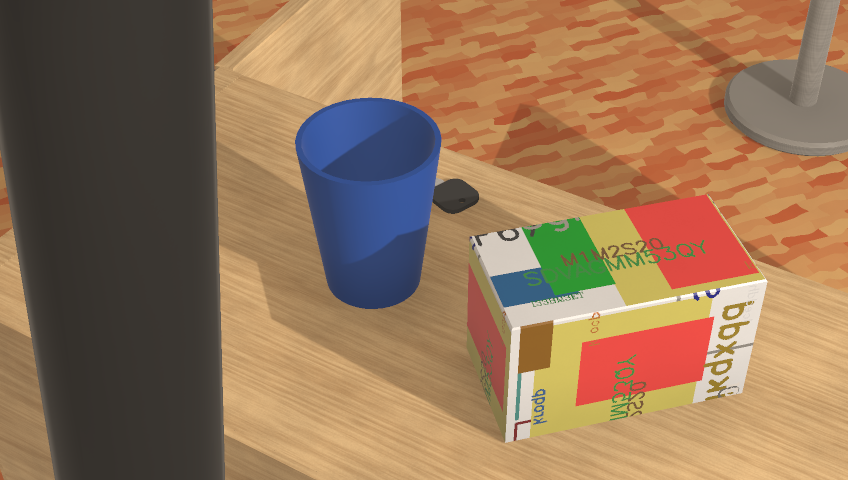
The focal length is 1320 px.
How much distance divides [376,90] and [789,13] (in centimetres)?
49.0

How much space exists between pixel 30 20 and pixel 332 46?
27.31 inches

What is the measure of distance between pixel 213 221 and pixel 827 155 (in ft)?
2.947

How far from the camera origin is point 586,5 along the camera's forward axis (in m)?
1.322

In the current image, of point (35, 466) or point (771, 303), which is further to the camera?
point (35, 466)

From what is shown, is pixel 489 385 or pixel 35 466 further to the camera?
pixel 35 466

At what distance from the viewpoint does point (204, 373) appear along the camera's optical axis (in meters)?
0.361

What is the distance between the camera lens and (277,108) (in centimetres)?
81.1

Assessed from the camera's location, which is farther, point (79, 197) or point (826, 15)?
point (826, 15)

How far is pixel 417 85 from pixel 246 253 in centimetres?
53.6

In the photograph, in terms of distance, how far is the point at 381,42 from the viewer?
102.9 centimetres

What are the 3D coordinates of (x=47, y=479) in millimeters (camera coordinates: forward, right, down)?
(753, -215, 137)

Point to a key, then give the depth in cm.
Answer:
(454, 195), 74.2 cm

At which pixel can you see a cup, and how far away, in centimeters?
(370, 214), 62.5 centimeters

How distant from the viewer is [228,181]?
757mm

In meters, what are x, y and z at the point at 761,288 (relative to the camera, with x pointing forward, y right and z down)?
(0.586, 0.150, 0.022)

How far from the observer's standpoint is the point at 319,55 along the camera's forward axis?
37.15 inches

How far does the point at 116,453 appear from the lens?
36.2cm

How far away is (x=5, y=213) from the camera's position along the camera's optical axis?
3.542ft
